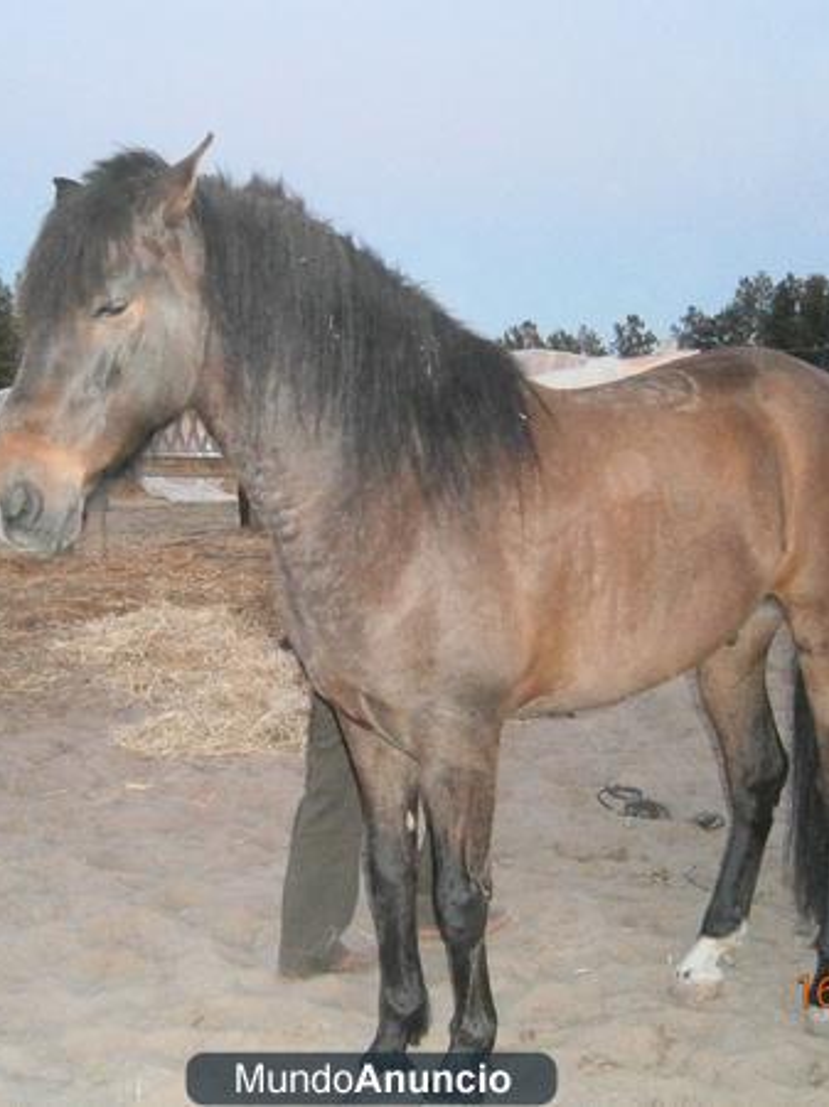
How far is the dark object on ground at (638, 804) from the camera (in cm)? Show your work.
Endpoints: (596, 795), (671, 812)
Physical size ≈ 32.2 cm
Size in pixels = √((671 − 596)² + (812 − 795)²) = 77 px
Focal length ≈ 1140 px
Depth = focal length × physical size ÷ size in pixels = 1140 × 32.2 ÷ 77 = 476.7 cm
